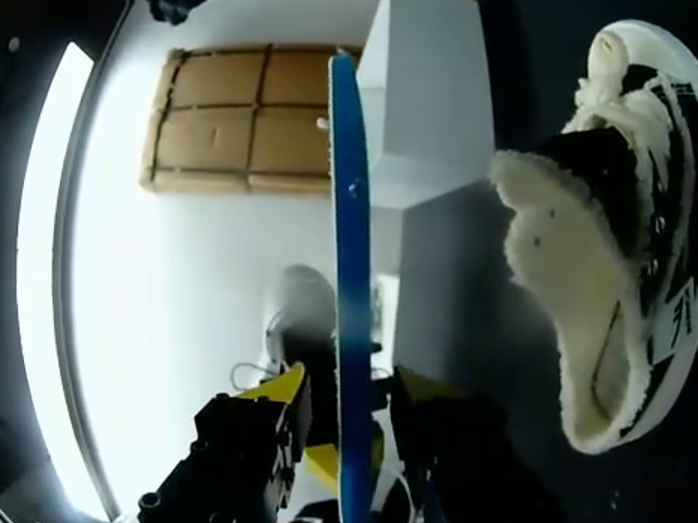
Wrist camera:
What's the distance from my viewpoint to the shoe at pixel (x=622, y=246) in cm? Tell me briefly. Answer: From where the picture was taken, the shoe at pixel (x=622, y=246) is about 7.7 cm away.
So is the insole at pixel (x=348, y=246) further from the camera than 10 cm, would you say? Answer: no
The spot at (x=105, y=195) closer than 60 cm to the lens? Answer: no
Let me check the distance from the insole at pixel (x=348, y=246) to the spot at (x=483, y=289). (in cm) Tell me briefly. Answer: The distance from the insole at pixel (x=348, y=246) to the spot at (x=483, y=289) is 32.6 cm.
